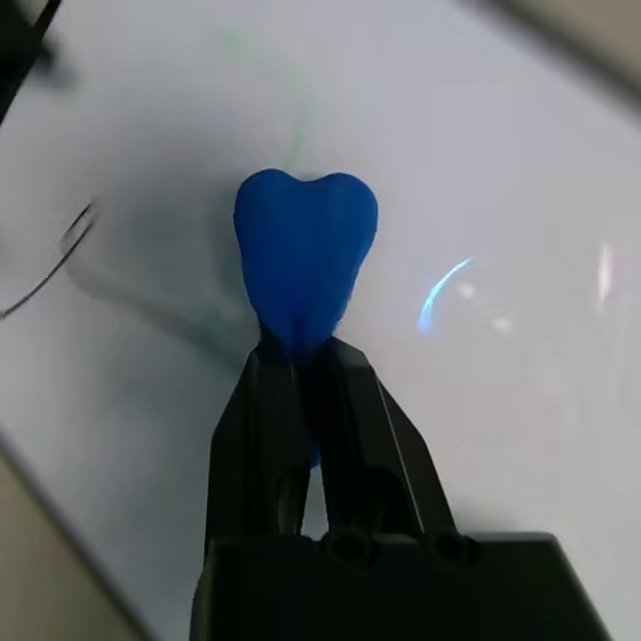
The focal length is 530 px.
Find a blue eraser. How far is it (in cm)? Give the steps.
Pixel: (306, 233)
Edges: (297, 358), (307, 182)
Apparent size = √((307 - 297)² + (358 - 182)²) = 176 px
Physical size ≈ 4.1 cm
Depth = focal length × physical size / apparent size = 530 × 4.1 / 176 = 12.3 cm
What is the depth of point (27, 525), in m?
0.200
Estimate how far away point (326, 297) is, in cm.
12.1
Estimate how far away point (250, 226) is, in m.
0.121
